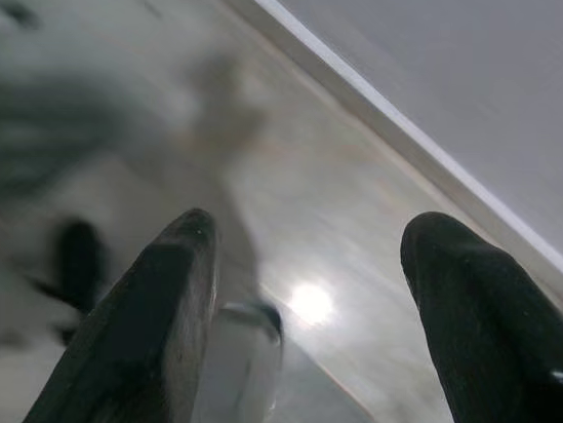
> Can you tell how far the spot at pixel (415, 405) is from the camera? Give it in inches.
25 inches.
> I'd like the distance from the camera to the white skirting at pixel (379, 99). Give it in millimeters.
544 millimeters.
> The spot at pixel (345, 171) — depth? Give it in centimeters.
63 centimeters.
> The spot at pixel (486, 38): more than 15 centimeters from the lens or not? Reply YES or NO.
YES.
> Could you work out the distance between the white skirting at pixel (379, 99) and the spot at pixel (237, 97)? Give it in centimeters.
22 centimeters.
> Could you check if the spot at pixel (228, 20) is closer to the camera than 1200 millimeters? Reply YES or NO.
YES.
